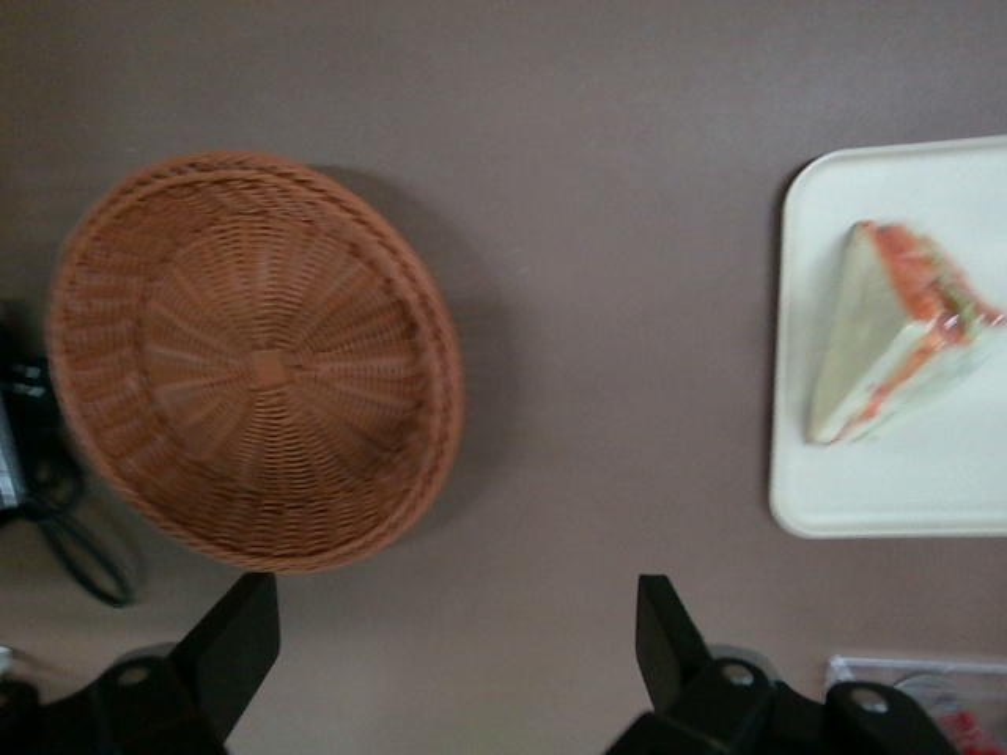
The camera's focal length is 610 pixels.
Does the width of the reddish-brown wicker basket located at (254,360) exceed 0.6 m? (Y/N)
N.
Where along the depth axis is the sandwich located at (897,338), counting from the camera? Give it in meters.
Approximately 0.335 m.
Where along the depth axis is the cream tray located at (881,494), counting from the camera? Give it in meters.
Approximately 0.438 m.
